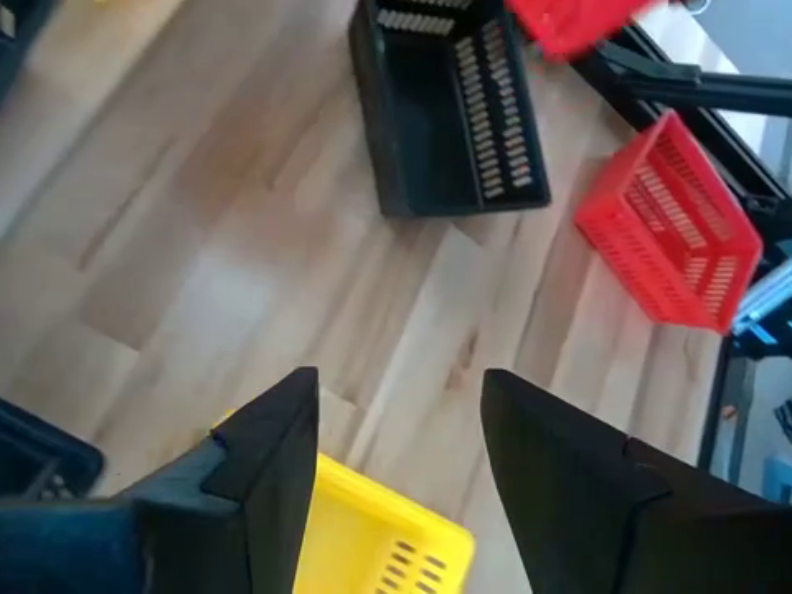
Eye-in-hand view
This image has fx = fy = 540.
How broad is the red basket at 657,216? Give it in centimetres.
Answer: 15.9 centimetres
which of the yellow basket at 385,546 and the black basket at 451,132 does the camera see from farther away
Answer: the black basket
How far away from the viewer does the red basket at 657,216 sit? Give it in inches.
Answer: 18.9 inches
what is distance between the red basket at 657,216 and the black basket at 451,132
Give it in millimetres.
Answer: 228 millimetres
